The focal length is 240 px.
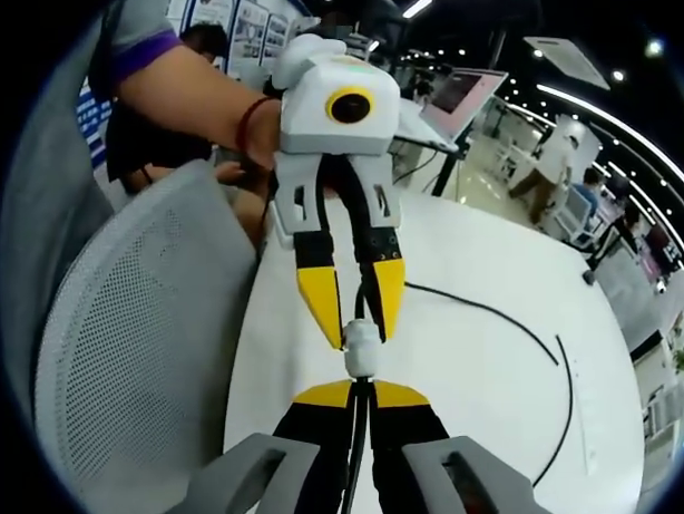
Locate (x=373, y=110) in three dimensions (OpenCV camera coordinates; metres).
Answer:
(0.017, -0.084, 0.116)

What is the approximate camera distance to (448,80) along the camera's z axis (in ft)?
1.82

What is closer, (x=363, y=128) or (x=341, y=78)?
(x=341, y=78)

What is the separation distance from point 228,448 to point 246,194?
29.96 inches

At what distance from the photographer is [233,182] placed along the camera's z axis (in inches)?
30.66

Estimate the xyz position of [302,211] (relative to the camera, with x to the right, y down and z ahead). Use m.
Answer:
(-0.024, -0.028, 0.141)

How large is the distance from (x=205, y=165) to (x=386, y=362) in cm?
31.2

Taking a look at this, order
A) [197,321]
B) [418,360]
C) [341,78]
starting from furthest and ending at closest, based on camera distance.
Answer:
[418,360], [197,321], [341,78]

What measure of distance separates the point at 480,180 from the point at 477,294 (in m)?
3.83

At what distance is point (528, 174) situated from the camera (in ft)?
8.54

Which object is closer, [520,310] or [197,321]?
[197,321]

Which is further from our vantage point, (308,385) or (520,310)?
(520,310)

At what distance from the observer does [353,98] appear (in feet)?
0.35

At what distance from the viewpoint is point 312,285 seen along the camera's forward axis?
13.3cm

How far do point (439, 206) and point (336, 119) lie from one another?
1.602 feet

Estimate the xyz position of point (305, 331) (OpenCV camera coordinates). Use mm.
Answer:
(-43, 86, 264)

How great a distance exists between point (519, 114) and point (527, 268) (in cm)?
603.3

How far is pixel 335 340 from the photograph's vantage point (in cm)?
13.1

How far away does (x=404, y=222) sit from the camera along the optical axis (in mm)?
457

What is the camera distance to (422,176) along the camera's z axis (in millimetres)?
1915

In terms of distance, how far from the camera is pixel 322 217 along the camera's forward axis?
146 mm

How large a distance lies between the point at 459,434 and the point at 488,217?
22.47 inches

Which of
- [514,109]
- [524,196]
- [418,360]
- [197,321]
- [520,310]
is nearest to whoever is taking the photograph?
[197,321]
